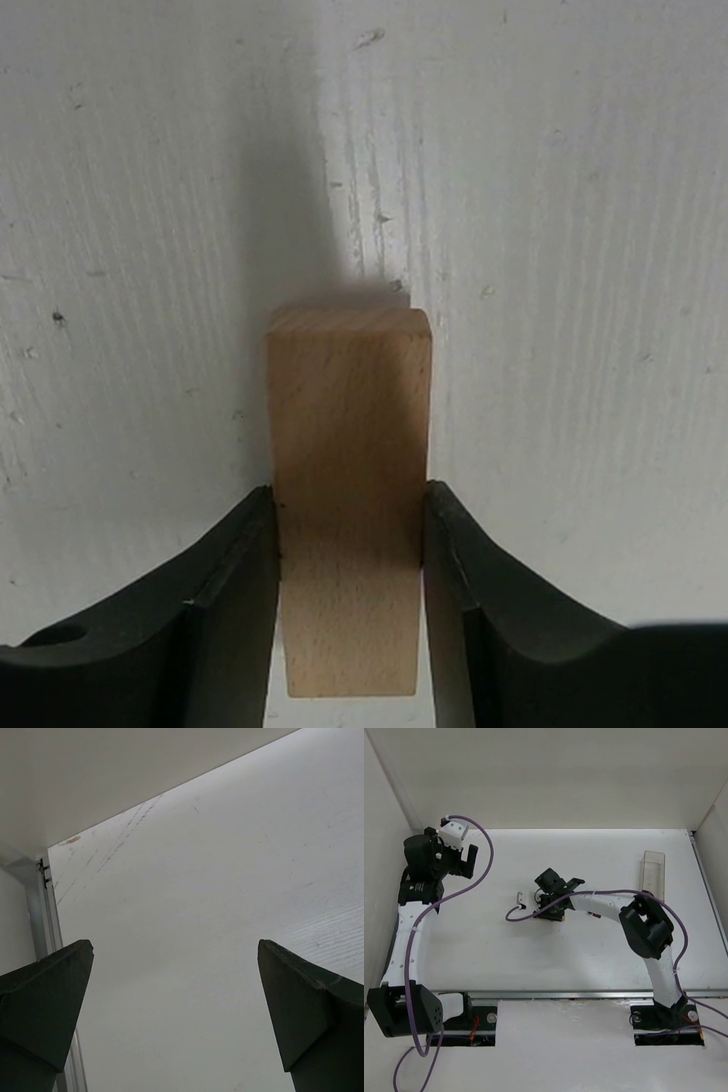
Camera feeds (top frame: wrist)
How far is the light tan wooden block at (x=349, y=494) from where the picture was taken?
[A] 130 millimeters
[B] 90 millimeters
[C] 62 millimeters
[D] 42 millimeters
[A] 130 millimeters
